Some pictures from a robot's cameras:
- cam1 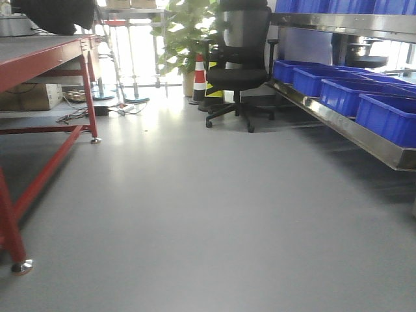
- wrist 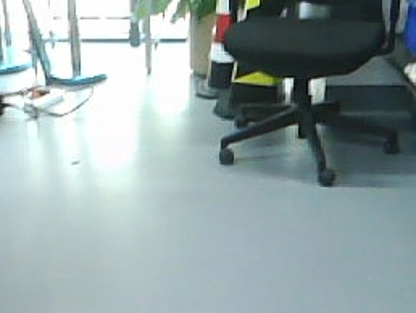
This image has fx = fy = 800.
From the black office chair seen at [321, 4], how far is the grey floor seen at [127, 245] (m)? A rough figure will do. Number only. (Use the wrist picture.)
1.2

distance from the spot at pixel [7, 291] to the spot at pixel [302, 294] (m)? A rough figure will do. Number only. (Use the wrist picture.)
0.8

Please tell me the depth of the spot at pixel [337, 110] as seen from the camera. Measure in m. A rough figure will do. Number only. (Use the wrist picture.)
3.1

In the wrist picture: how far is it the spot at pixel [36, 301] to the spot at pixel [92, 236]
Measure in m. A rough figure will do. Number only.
0.4

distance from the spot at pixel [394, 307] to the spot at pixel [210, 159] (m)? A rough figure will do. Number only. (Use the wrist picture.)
1.0

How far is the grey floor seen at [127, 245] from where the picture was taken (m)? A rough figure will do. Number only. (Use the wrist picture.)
2.2

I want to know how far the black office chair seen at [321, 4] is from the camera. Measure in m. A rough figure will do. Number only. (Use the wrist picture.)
2.9

